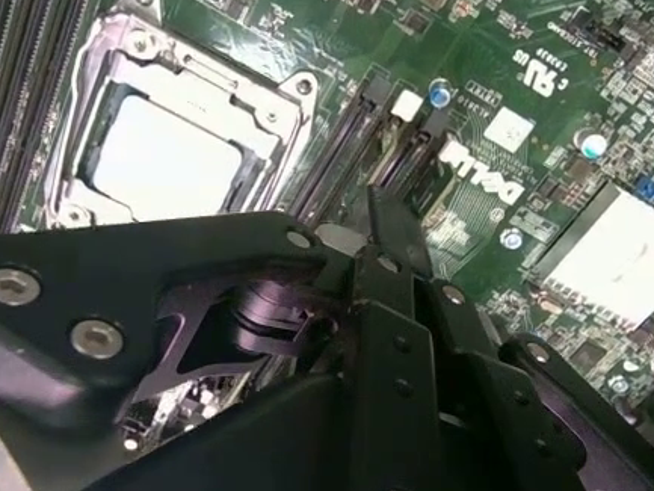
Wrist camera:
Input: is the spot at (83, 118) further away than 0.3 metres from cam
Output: No.
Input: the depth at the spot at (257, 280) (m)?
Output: ~0.110 metres.
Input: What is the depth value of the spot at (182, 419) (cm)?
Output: ~27.4 centimetres.
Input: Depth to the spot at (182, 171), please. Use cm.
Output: ~20.7 centimetres.
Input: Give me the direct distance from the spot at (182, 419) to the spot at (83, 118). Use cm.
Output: ~14.2 centimetres.
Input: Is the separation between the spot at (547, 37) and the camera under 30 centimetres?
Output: Yes.
